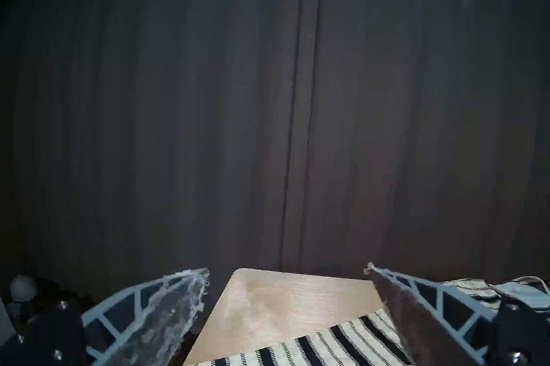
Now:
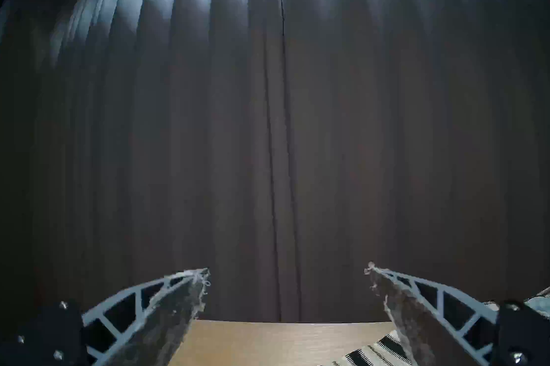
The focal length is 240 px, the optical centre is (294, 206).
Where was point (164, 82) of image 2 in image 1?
[181, 6]
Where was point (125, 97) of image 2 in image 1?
[134, 18]
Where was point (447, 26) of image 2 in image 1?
[485, 11]
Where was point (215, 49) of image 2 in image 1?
out of view
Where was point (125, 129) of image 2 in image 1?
[132, 53]
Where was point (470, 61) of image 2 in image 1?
[498, 51]
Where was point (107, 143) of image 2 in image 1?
[111, 68]
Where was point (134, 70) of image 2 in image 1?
out of view
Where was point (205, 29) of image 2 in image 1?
out of view
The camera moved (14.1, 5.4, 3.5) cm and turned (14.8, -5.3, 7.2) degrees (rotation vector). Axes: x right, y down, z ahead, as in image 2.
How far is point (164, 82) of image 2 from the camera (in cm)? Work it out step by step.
In image 1: (181, 6)
Lens distortion: too large to triangulate
Depth: about 103.7 cm
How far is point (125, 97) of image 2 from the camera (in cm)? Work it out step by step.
In image 1: (134, 18)
Lens distortion: too large to triangulate
Depth: about 106.7 cm
